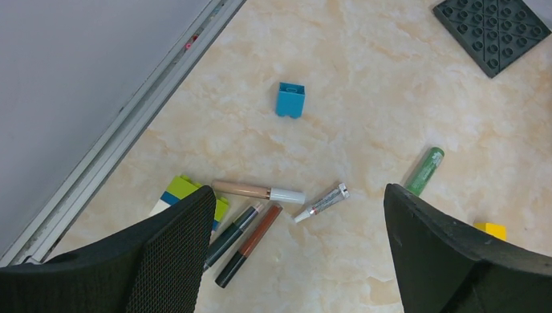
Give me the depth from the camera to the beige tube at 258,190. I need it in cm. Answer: The camera is 39.0 centimeters from the beige tube at 258,190.
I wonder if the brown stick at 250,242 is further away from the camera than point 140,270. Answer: Yes
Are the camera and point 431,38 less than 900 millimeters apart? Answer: Yes
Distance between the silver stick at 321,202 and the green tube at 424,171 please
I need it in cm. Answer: I get 13.1 centimeters.
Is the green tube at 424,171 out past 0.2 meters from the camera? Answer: Yes
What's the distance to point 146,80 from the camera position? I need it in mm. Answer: About 438 millimeters from the camera.
